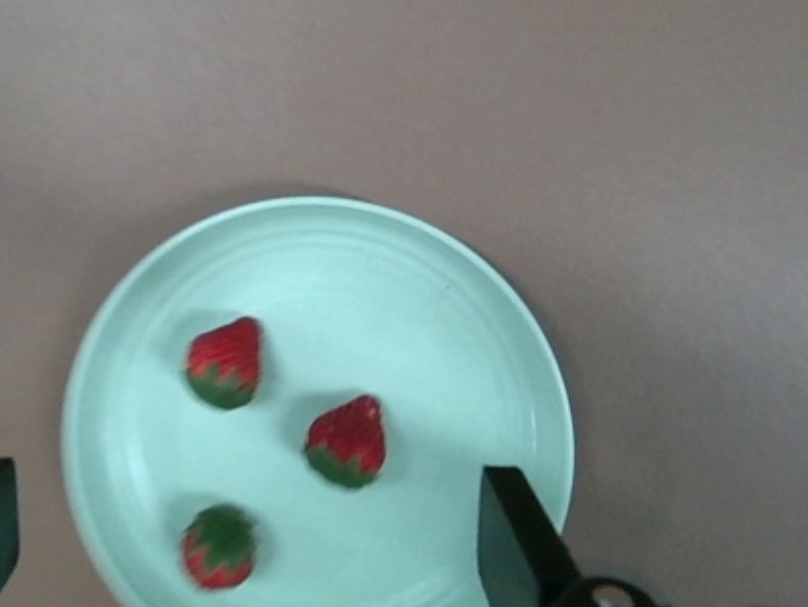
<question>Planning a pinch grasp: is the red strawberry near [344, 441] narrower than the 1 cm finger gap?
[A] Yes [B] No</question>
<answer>[B] No</answer>
